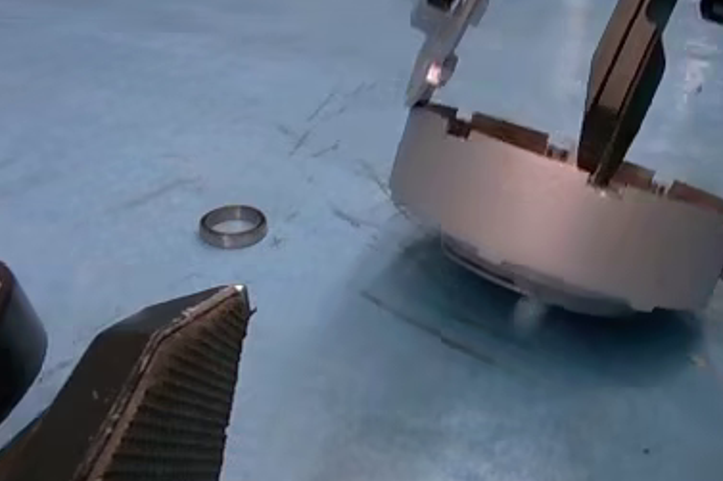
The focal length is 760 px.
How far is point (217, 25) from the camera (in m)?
0.42
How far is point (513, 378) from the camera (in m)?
0.19
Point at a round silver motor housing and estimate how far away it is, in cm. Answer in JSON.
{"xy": [635, 244], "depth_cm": 17.6}
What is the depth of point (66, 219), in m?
0.24
